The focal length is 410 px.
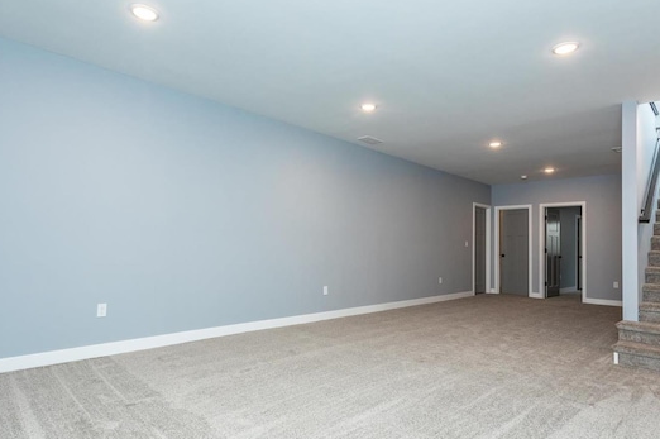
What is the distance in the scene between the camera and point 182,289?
4.19m

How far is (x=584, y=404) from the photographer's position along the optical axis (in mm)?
2687

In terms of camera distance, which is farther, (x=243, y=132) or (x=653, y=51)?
(x=243, y=132)

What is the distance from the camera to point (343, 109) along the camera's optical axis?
471 cm

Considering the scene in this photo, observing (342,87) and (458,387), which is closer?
(458,387)

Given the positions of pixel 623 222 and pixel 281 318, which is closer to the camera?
pixel 623 222

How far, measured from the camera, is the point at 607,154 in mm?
6531

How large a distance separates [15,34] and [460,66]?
3.63 meters

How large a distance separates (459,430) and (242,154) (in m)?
3.65

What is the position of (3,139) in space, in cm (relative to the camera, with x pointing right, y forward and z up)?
(-260, 322, 63)

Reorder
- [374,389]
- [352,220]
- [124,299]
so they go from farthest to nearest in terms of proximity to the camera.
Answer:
[352,220] → [124,299] → [374,389]

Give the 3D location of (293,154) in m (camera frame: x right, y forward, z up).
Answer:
(-0.48, 5.37, 0.84)

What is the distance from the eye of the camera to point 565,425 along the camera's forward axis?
2345 mm

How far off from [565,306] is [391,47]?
6318mm

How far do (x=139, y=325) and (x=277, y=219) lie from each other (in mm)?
1995

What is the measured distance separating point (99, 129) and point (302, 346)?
2.84 m

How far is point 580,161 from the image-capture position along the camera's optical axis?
6.99 metres

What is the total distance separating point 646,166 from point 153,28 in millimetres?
5269

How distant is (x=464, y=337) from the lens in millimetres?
4675

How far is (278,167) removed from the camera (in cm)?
517

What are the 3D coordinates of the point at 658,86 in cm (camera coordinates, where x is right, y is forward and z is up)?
(314, 395, 127)

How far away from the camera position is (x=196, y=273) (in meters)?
4.31

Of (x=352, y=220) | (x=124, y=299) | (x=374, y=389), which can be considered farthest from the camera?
(x=352, y=220)
